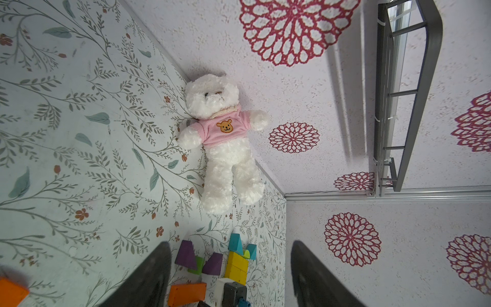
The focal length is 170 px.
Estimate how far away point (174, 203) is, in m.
0.349
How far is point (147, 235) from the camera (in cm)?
29.7
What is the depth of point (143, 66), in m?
0.340
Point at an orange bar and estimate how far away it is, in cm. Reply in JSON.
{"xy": [186, 293], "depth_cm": 32.4}
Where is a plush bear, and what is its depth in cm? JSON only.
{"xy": [220, 129], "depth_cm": 39.6}
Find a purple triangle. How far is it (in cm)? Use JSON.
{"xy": [185, 259], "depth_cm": 32.7}
